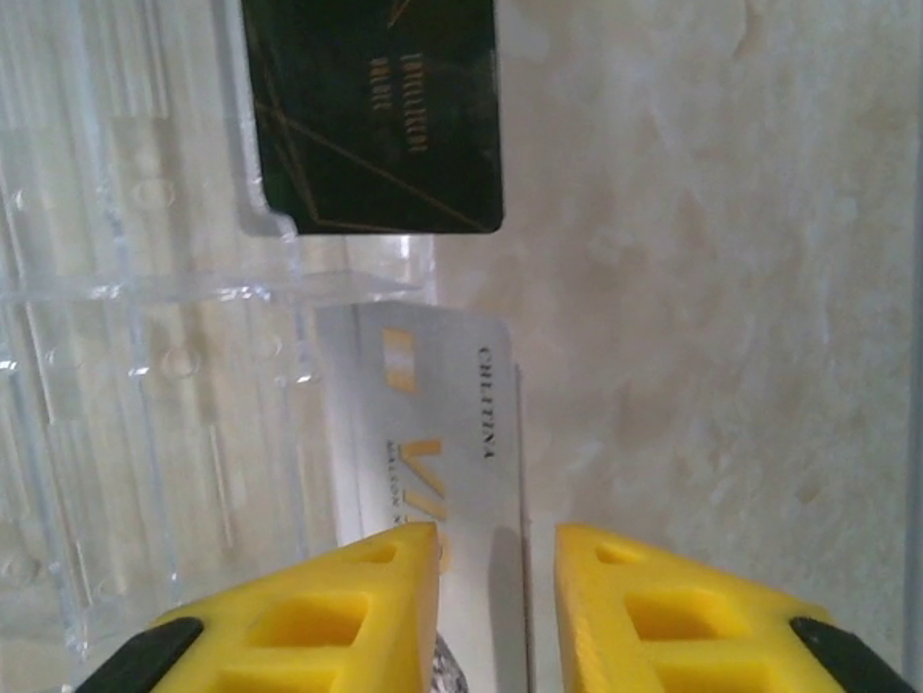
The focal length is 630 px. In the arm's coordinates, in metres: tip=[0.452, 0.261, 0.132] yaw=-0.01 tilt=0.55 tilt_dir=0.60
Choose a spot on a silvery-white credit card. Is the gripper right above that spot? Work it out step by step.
Silvery-white credit card: at (440, 409)
Going straight down, the gripper lands at: (479, 534)
Gap right in the image: about -0.004 m
Gap up in the image: about 0.019 m
Image right, in the arm's axes = (cos(yaw), sin(yaw)) = (cos(-0.01), sin(-0.01)) = (1.000, -0.010)
Image up, in the arm's axes = (-sin(yaw), cos(yaw)) = (0.010, 1.000)
Move = gap right * image right + gap up * image up = -0.004 * (1.000, -0.010) + 0.019 * (0.010, 1.000) = (-0.004, 0.019) m
Goal = tip + move = (0.452, 0.261) + (-0.004, 0.019) = (0.448, 0.280) m
Length of the move = sqrt((-0.004)^2 + 0.019^2) = 0.019 m
Lined up (within 0.02 m)? 0.019 < 0.02, so yes
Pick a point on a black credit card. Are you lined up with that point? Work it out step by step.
Black credit card: at (376, 75)
Going straight down, the gripper lands at: (479, 534)
Gap right in the image: about -0.011 m
Gap up in the image: about 0.072 m
Image right, in the arm's axes = (cos(yaw), sin(yaw)) = (cos(-0.01), sin(-0.01)) = (1.000, -0.010)
Image up, in the arm's axes = (-sin(yaw), cos(yaw)) = (0.010, 1.000)
Move = gap right * image right + gap up * image up = -0.011 * (1.000, -0.010) + 0.072 * (0.010, 1.000) = (-0.010, 0.072) m
Goal = tip + move = (0.452, 0.261) + (-0.010, 0.072) = (0.442, 0.333) m
Length of the move = sqrt((-0.010)^2 + 0.072^2) = 0.073 m
Lined up (within 0.02 m)? 0.073 >= 0.02, so no
